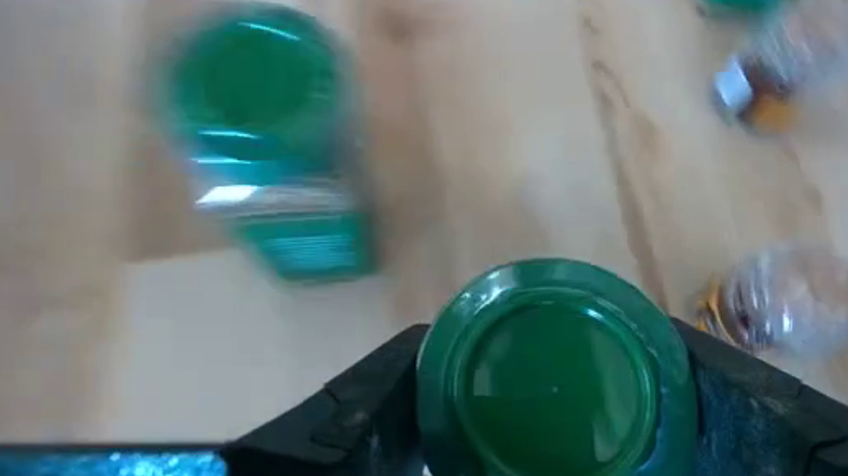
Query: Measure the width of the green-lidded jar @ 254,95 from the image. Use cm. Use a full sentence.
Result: To fit around the green-lidded jar @ 254,95, the fingers should spread 4.1 cm.
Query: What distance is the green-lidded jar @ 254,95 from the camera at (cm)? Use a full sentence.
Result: Measured from the camera, the green-lidded jar @ 254,95 is 12.4 cm away.
